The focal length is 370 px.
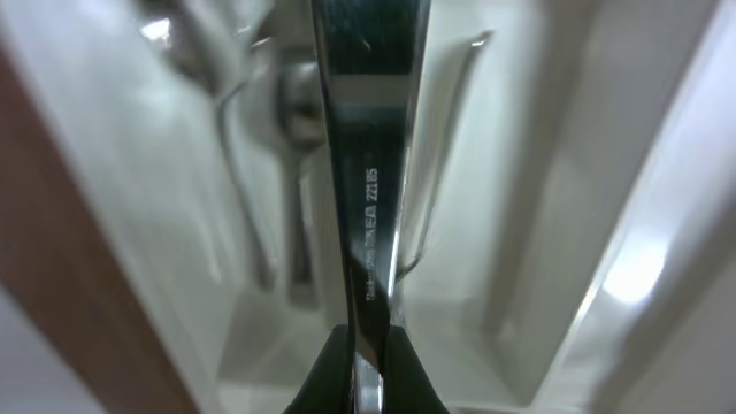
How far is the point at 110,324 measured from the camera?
302mm

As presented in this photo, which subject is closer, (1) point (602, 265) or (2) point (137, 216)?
(1) point (602, 265)

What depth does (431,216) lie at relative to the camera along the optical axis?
0.671 ft

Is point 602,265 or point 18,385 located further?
point 18,385

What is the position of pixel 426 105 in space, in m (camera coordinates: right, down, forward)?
(0.028, -0.046, 0.169)

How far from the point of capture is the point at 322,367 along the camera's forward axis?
69 millimetres

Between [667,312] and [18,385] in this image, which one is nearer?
[667,312]

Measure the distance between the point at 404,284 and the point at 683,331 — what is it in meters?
0.171

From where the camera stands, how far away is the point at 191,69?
0.557ft

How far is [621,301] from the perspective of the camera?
223 millimetres

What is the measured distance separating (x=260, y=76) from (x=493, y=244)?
15.1cm

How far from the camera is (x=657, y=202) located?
0.182 metres

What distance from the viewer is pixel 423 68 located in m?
0.162

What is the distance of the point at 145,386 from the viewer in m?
0.357

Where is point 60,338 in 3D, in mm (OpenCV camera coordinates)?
(-266, 117, 323)

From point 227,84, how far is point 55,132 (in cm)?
11.0

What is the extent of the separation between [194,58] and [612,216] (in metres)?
0.191
